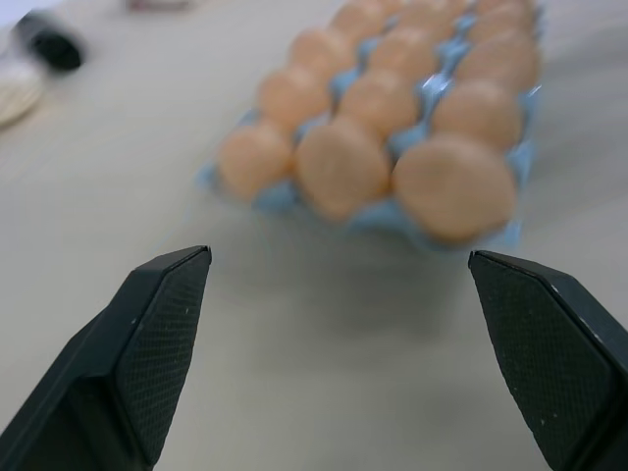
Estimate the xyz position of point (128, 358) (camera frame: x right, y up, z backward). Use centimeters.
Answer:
(-2.9, -1.9, -5.9)

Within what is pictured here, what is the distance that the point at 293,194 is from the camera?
0.552 feet

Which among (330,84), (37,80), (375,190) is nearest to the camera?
(375,190)

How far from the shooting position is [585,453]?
2.40 inches

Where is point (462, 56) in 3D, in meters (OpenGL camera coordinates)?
(0.070, 0.085, -0.181)

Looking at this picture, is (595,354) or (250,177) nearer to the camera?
(595,354)

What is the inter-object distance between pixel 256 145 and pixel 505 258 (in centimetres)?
11.6

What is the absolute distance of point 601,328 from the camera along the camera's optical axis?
0.203 feet

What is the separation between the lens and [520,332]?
7.8 centimetres

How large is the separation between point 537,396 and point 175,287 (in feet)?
0.239

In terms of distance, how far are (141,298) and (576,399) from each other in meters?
0.075

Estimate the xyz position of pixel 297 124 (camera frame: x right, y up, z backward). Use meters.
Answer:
(-0.008, 0.055, -0.190)

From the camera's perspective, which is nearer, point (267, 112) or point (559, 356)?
point (559, 356)

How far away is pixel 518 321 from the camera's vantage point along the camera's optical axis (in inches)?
3.12

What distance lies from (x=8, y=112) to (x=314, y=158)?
33.4 centimetres

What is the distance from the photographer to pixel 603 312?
65 millimetres

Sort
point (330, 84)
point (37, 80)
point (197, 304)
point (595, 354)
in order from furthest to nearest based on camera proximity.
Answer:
point (37, 80) > point (330, 84) > point (197, 304) > point (595, 354)

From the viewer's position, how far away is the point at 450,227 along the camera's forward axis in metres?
0.126

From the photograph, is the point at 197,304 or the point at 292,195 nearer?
the point at 197,304

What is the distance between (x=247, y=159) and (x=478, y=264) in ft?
0.356

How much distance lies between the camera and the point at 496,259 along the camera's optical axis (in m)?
0.091

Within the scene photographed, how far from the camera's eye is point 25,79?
36.3cm

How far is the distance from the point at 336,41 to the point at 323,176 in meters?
0.104
